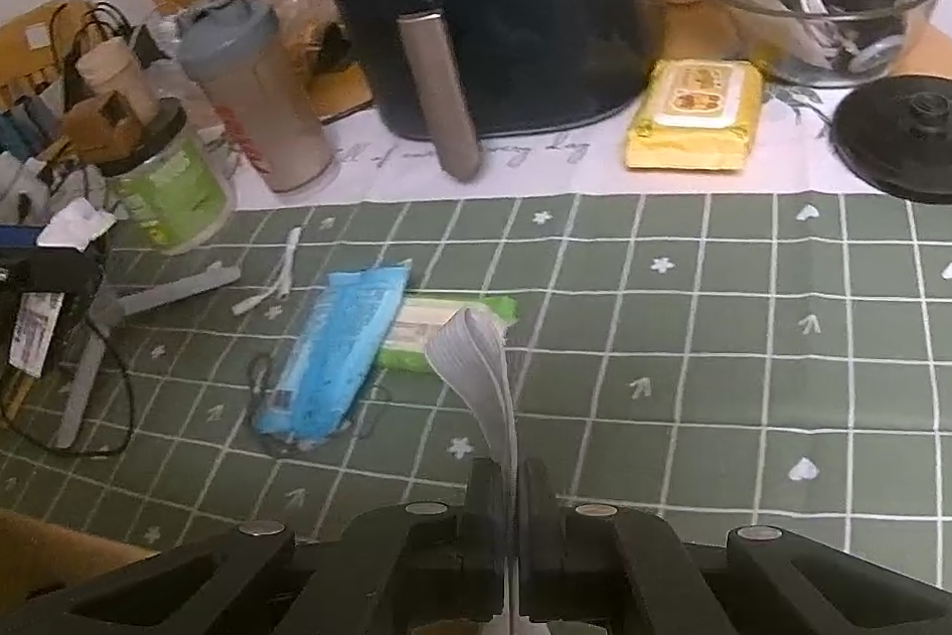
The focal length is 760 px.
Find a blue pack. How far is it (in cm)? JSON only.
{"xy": [324, 370], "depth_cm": 46.4}
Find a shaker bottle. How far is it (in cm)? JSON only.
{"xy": [228, 52], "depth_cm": 54.4}
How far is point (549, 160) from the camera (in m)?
0.597
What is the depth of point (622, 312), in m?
0.467
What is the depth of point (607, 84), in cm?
59.0
